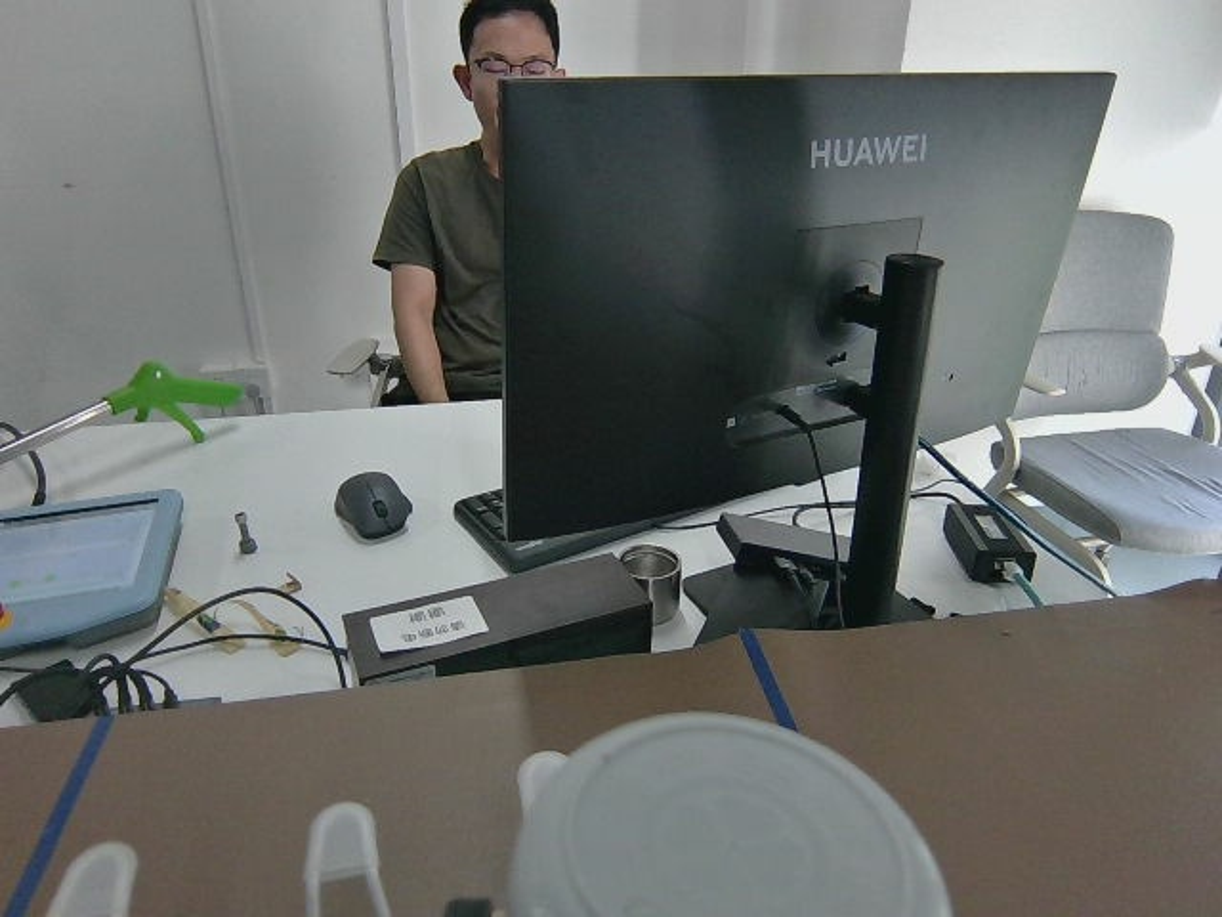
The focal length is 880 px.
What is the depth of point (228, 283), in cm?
224.5
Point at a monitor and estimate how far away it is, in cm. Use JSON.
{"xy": [697, 218], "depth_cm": 57.4}
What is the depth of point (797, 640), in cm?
58.6
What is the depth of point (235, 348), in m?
2.324
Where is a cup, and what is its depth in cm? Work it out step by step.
Pixel: (652, 564)
Edges: (642, 544), (677, 610)
Span in the image = sqrt((677 - 642)^2 + (610 - 544)^2) = 75 px
Physical span ≈ 6.6 cm
Depth = focal length * physical span / span in the image = 880 * 6.6 / 75 = 77.4 cm
